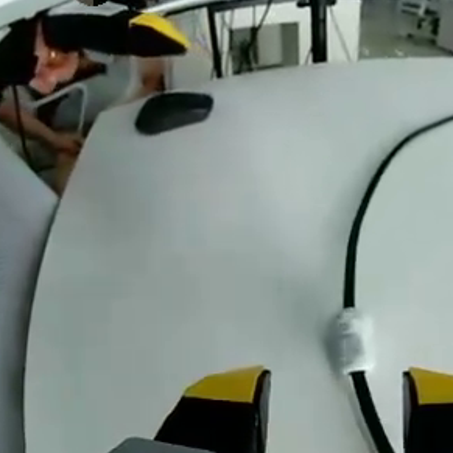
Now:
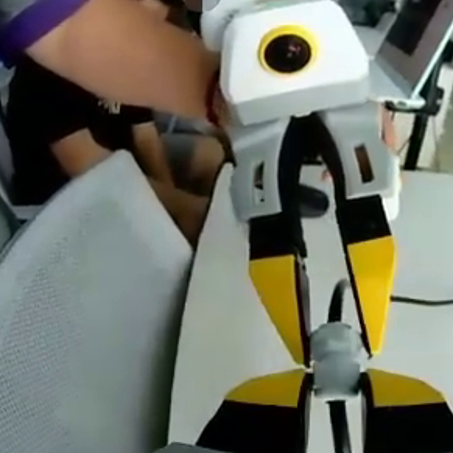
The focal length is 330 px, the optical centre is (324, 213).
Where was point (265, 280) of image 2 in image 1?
moved
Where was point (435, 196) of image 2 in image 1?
[348, 78]
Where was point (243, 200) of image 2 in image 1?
moved
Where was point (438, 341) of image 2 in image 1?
[390, 211]
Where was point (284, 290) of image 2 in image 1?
moved
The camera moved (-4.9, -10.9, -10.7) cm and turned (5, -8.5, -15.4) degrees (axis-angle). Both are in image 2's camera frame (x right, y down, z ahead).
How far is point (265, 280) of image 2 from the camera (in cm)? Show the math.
Same point in image 1: it moved, so can't triangulate
Estimated depth: about 13.8 cm
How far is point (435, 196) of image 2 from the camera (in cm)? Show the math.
Same point in image 1: (348, 78)
Lens distortion: too large to triangulate
Estimated depth: about 58.0 cm
